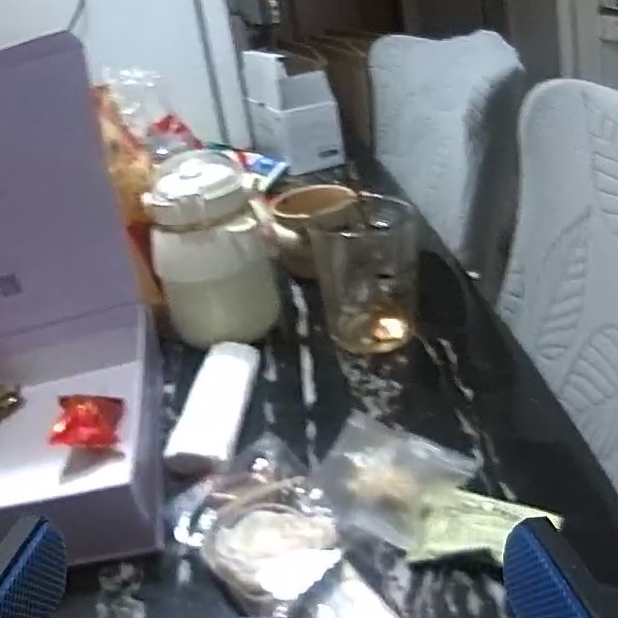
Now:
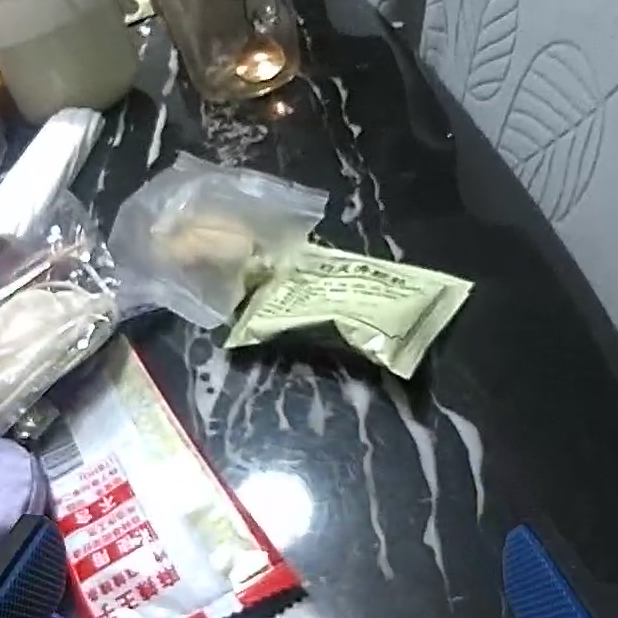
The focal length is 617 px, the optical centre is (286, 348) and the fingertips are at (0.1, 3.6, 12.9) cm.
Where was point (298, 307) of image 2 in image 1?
[457, 535]
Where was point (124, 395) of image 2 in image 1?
[347, 591]
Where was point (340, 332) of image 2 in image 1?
[491, 554]
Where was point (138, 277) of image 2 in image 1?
[346, 510]
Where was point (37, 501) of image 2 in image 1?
out of view
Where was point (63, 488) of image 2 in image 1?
out of view
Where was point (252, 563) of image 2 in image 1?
out of view
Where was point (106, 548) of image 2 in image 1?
out of view
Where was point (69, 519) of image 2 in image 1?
out of view
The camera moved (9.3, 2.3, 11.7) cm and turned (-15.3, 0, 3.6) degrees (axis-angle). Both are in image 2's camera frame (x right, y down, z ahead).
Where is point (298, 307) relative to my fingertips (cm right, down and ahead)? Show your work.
In image 1: (457, 535)
Lens distortion: too large to triangulate
Estimated depth ≈ 21.5 cm
Right of the camera = (x - centre x) × depth / focal length = (298 - 286) × 21.5 / 617 = 0.4 cm
Down from the camera = (y - centre y) × depth / focal length = (307 - 348) × 21.5 / 617 = -1.4 cm
From the fingertips = (right, down, depth) - fingertips = (0.4, -1.4, 21.5) - (0.1, 3.6, 12.9) = (0.3, -5.0, 8.6) cm
Is that point where the fingertips would close? no
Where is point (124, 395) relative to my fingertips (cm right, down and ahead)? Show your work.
In image 1: (347, 591)
Lens distortion: noticeable, but triangulation still works here
Corrected for the turn = (347, 591) rotated by (15.3, 0, -3.6) degrees = (352, 411)
Shift in x = 352 - 124 = 228 px
Pixels from centre = 352 - 286 = 66 px
Depth = (focal length × move right - pixels from centre × move ahead) / shift = (617 × 9.3 - 66 × 11.7) / 228 = (5738.1 - 772.2) / 228 = 4965.9 / 228 = 21.8 cm
Right of the camera ≈ -5.9 cm
Down from the camera ≈ 1.7 cm
From the fingertips = (right, down, depth) - fingertips = (-5.9, 1.7, 21.8) - (0.1, 3.6, 12.9) = (-6.0, -1.9, 8.9) cm
Is that point where the fingertips would close? no
